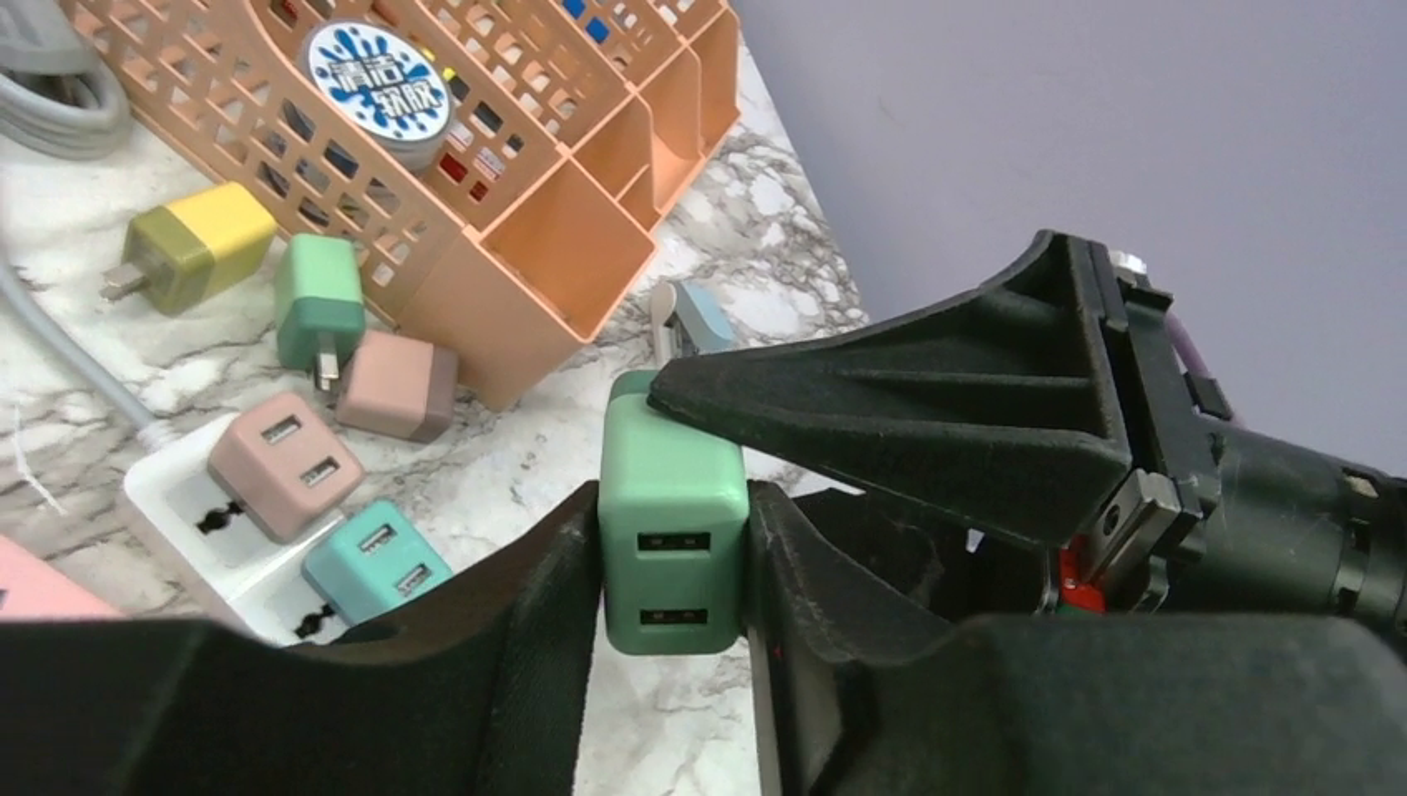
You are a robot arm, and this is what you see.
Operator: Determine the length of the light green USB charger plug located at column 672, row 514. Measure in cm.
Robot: 4.4 centimeters
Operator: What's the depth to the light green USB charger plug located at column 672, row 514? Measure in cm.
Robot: 12.2 centimeters
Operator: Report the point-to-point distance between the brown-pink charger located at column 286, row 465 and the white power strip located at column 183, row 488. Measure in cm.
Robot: 5.1 centimeters
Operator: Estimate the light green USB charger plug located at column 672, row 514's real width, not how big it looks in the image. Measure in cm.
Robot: 2.6 centimeters
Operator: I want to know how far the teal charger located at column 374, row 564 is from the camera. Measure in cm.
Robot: 23.6 centimeters
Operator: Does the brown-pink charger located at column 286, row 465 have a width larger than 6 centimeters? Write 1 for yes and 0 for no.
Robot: 0
